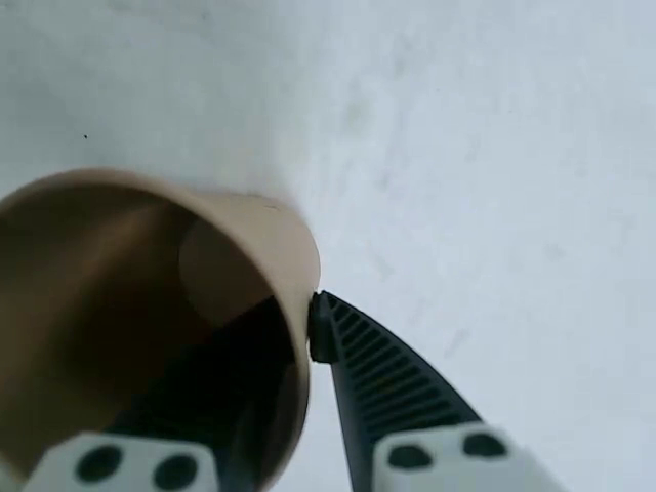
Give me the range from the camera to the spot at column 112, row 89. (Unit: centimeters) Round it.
It's roughly 15 centimeters from the lens.
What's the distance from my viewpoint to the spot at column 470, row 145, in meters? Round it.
About 0.15 meters from the camera.
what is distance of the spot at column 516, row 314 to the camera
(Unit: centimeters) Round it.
Approximately 18 centimeters.
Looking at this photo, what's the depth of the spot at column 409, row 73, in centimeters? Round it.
Somewhere near 15 centimeters.
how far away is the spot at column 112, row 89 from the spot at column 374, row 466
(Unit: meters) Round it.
Best guess: 0.14 meters.
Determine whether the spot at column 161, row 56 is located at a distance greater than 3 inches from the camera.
Yes
